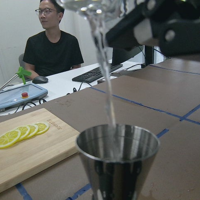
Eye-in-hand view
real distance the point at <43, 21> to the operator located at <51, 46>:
198 mm
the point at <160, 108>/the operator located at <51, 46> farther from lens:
the operator located at <51, 46>
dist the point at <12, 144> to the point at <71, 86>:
744 mm
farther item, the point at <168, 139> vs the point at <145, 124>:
the point at <145, 124>
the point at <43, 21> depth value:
1551 mm
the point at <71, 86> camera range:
1139 mm
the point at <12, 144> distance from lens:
416 mm
